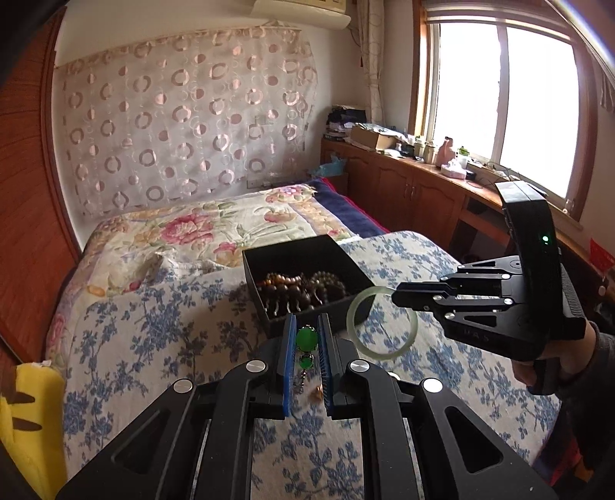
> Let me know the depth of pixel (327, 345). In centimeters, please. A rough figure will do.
10 cm
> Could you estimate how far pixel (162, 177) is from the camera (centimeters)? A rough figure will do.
161 cm
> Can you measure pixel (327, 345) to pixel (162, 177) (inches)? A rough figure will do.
82 in
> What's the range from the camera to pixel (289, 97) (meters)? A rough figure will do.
1.71 m
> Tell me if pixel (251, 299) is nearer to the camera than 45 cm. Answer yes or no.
yes
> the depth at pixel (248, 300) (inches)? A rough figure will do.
12 in
